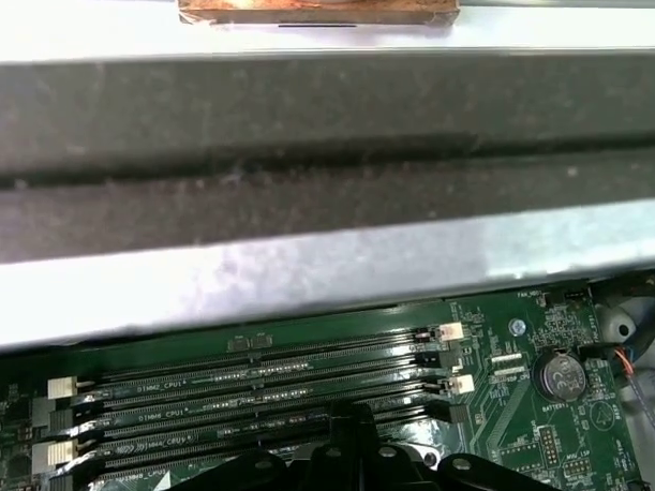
1. Is the distance from the camera to the spot at (x=158, y=142) greater than the distance to the spot at (x=484, y=407)?
nope
2. Is the distance from the camera to the spot at (x=355, y=450) greater than the distance to the spot at (x=535, y=318)?
nope
3. Is the distance from the camera to the coin battery near (x=560, y=371) greater than the distance to the spot at (x=459, y=29)?
nope
4. Is the distance from the camera to the spot at (x=368, y=238) greater than the distance to the spot at (x=344, y=480)?
nope
